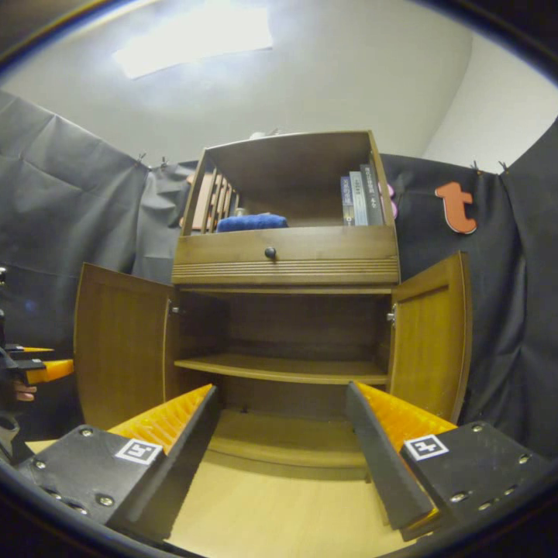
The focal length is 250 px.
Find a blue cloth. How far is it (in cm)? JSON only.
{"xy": [250, 222], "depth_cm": 62.2}
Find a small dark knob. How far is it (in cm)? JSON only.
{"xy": [270, 253], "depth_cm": 54.9}
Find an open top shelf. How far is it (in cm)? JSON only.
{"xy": [287, 167], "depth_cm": 88.2}
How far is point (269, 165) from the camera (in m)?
0.881
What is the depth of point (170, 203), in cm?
104.9
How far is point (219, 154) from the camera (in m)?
0.821
